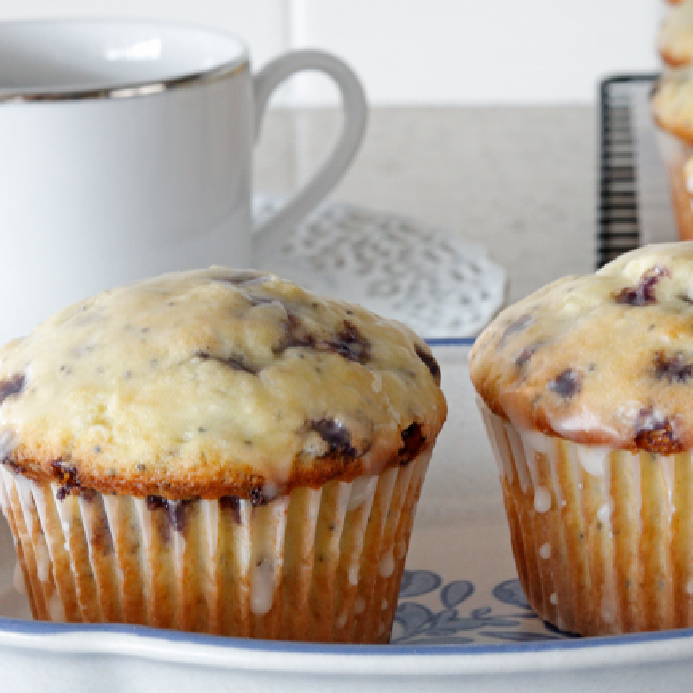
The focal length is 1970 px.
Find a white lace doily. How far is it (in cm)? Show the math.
Location: (389, 268)
Endpoints: (252, 214), (504, 300)
Apparent size = √((504 − 252)² + (300 − 214)²) = 266 px
Physical size ≈ 6.4 cm
Depth = focal length × physical size / apparent size = 1970 × 6.4 / 266 = 47.4 cm
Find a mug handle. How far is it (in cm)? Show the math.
Location: (343, 142)
Endpoints: (301, 220), (319, 51)
Apparent size = √((319 − 301)² + (220 − 51)²) = 170 px
Physical size ≈ 4.1 cm
Depth = focal length × physical size / apparent size = 1970 × 4.1 / 170 = 47.5 cm
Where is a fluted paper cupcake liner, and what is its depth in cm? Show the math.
Location: (220, 558)
Endpoints: (19, 555), (402, 561)
Apparent size = √((402 − 19)² + (561 − 555)²) = 383 px
Physical size ≈ 6.0 cm
Depth = focal length × physical size / apparent size = 1970 × 6.0 / 383 = 30.9 cm
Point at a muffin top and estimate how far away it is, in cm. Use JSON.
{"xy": [209, 389], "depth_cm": 29.3}
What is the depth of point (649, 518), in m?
0.323
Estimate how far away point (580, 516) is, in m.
0.328
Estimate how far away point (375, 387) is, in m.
0.303
